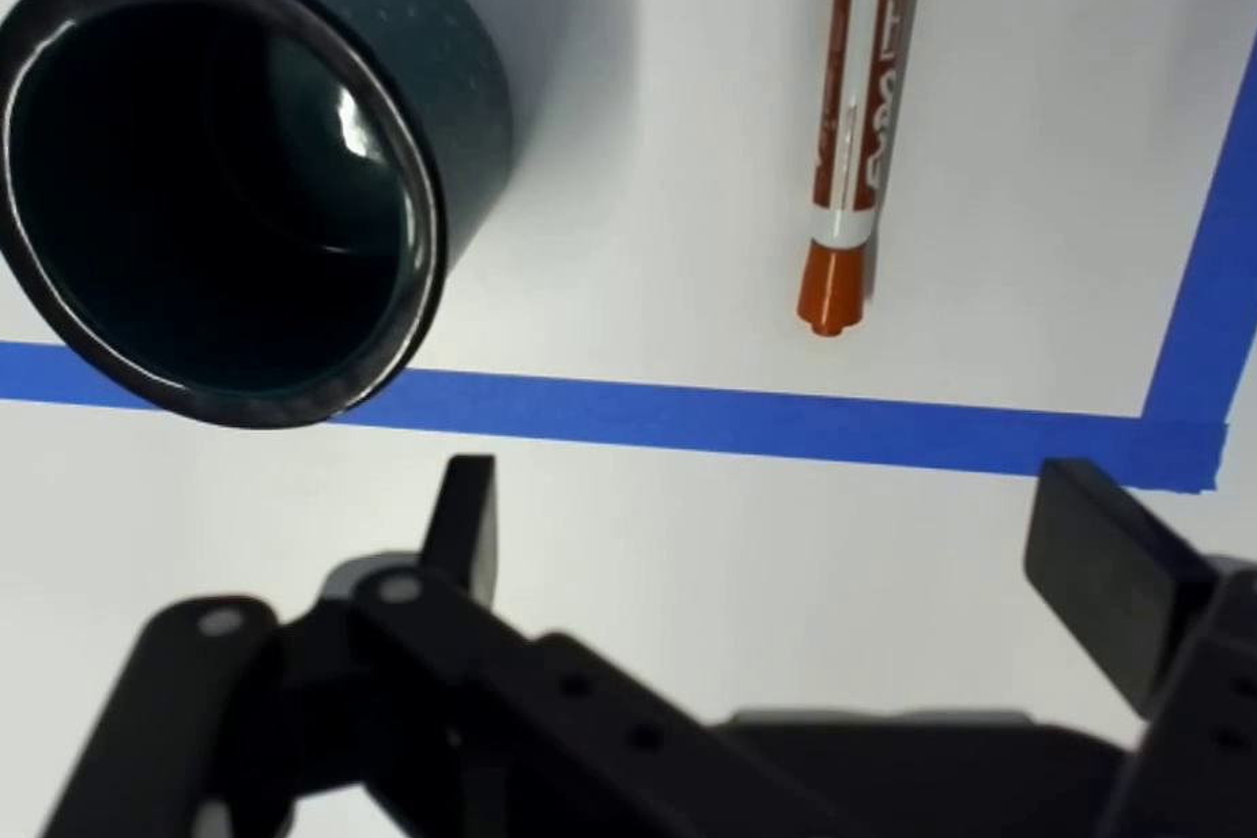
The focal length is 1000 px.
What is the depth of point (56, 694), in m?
0.426
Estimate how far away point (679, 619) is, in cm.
35.9
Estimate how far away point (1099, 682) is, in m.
0.345
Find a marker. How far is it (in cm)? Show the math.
Location: (860, 102)
Opposite edges: (820, 102), (895, 114)
Apparent span = √((895 - 820)² + (114 - 102)²) = 76 px
Physical span ≈ 1.9 cm
Depth = focal length × physical span / apparent span = 1000 × 1.9 / 76 = 25.0 cm
